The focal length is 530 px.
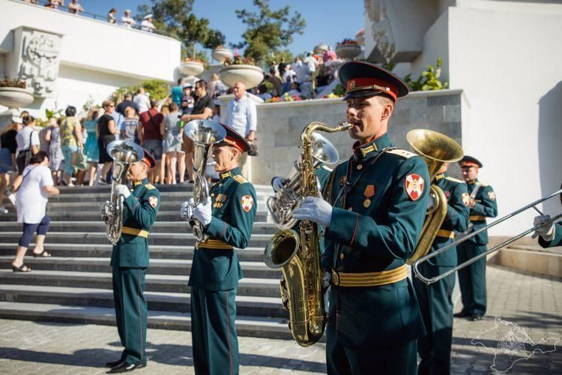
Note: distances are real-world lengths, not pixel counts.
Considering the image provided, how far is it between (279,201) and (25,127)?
34.3ft

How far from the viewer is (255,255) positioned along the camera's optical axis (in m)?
8.83

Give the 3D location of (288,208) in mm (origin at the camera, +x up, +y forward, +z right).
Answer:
(-251, 6234, 92)

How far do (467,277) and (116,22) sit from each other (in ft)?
102

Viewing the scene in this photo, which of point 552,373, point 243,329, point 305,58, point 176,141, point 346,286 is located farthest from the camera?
point 305,58

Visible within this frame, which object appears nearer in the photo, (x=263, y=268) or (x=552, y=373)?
(x=552, y=373)

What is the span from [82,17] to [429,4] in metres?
23.5

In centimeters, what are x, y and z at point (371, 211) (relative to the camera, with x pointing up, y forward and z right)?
(-13, 288, 49)

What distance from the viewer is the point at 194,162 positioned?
4.64 metres

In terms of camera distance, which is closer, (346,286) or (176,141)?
(346,286)

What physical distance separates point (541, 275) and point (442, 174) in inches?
264

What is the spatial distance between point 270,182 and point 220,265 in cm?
815

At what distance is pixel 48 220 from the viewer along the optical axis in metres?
10.5

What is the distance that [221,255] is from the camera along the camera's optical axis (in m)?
4.74

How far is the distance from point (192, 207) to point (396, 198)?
84.0 inches

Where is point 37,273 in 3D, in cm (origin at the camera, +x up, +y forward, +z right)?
(-159, 981, -450)

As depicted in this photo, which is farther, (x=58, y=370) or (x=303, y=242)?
(x=58, y=370)

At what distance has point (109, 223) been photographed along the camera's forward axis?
5973mm

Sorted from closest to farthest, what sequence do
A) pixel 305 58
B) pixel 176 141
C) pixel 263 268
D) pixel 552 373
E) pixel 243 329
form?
pixel 552 373, pixel 243 329, pixel 263 268, pixel 176 141, pixel 305 58

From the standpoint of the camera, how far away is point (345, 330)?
2887mm

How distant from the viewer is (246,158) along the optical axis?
12430 millimetres

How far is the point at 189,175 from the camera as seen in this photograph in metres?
12.6

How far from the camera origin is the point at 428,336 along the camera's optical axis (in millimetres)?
5273
